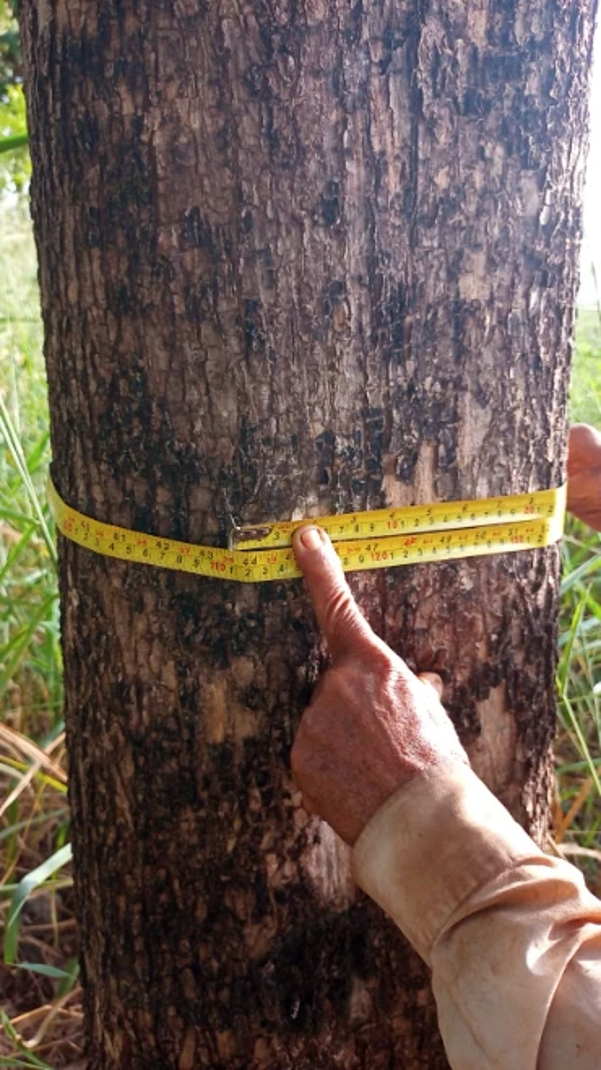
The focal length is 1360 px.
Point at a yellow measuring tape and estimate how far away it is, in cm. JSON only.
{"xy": [346, 534], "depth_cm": 87.8}
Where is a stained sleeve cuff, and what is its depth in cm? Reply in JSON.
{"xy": [436, 849], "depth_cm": 80.7}
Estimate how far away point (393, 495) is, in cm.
88.5
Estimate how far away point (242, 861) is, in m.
0.912
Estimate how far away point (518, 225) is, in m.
0.866
